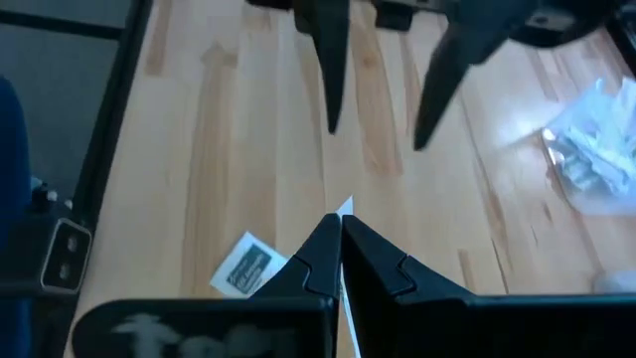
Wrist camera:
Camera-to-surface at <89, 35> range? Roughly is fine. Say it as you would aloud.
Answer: One thousand two hundred eighty-three millimetres.
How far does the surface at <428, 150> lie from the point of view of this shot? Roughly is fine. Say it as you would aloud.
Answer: Three hundred sixty millimetres.
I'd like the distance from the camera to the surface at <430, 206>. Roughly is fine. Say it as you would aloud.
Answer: Three hundred thirty millimetres.
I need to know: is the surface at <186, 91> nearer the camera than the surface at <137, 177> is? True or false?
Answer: False.
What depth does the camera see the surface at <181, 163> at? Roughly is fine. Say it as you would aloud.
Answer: Two hundred eighty-seven millimetres.
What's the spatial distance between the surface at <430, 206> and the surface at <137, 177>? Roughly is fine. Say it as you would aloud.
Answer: Two hundred seventy-five millimetres.
